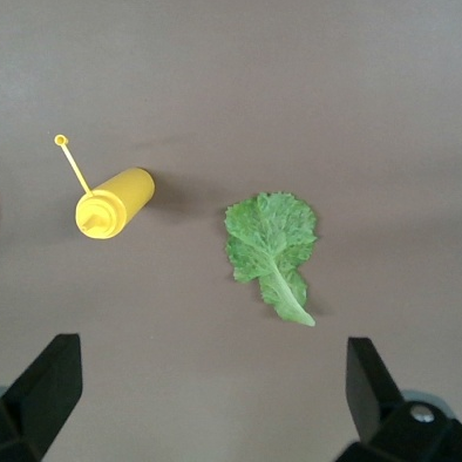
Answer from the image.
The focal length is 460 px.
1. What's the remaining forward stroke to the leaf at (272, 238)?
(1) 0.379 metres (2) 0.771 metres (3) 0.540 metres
1
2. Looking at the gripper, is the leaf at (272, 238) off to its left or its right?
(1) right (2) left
1
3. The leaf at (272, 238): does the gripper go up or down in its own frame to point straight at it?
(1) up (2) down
2
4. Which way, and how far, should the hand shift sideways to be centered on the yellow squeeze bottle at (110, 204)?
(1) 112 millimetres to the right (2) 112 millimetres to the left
2
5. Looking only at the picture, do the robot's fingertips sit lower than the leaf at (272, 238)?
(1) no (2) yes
2
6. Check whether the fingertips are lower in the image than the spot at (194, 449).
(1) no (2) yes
1
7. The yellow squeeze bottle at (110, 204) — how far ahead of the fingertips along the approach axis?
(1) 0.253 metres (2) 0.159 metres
1
